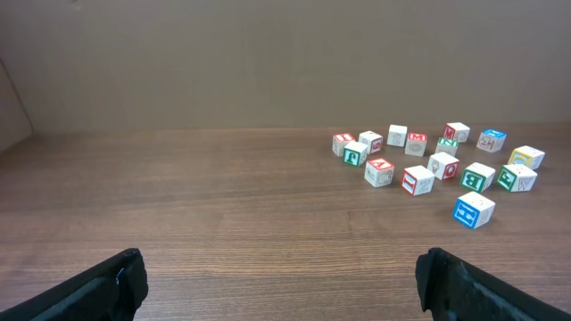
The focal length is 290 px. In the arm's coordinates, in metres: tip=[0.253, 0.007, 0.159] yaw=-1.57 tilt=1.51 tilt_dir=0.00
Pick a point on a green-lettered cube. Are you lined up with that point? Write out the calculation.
Green-lettered cube: pixel (478, 174)
Going straight down, the gripper lands: below the picture
Offset right in the picture ≈ 0.268 m
Offset up in the picture ≈ 0.276 m
Picture right, in the arm's axes = (cos(yaw), sin(yaw)) = (cos(-1.57), sin(-1.57)) = (0.001, -1.000)
Picture up, in the arm's axes = (-sin(yaw), cos(yaw)) = (1.000, 0.001)
Move = offset right * picture right + offset up * picture up = 0.268 * (0.001, -1.000) + 0.276 * (1.000, 0.001) = (0.276, -0.268) m
Goal = tip + move = (0.253, 0.007) + (0.276, -0.268) = (0.529, -0.261) m
Length of the move = sqrt(0.276^2 + (-0.268)^2) = 0.385 m
Lined up (within 0.02 m)? 0.385 >= 0.02, so no
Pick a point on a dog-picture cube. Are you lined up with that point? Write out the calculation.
Dog-picture cube: pixel (379, 168)
Going straight down, the gripper lands: below the picture
Offset right in the picture ≈ 0.133 m
Offset up in the picture ≈ 0.294 m
Picture right, in the arm's axes = (cos(yaw), sin(yaw)) = (cos(-1.57), sin(-1.57)) = (0.001, -1.000)
Picture up, in the arm's axes = (-sin(yaw), cos(yaw)) = (1.000, 0.001)
Move = offset right * picture right + offset up * picture up = 0.133 * (0.001, -1.000) + 0.294 * (1.000, 0.001) = (0.294, -0.133) m
Goal = tip + move = (0.253, 0.007) + (0.294, -0.133) = (0.547, -0.126) m
Length of the move = sqrt(0.294^2 + (-0.133)^2) = 0.323 m
Lined up (within 0.02 m)? 0.323 >= 0.02, so no
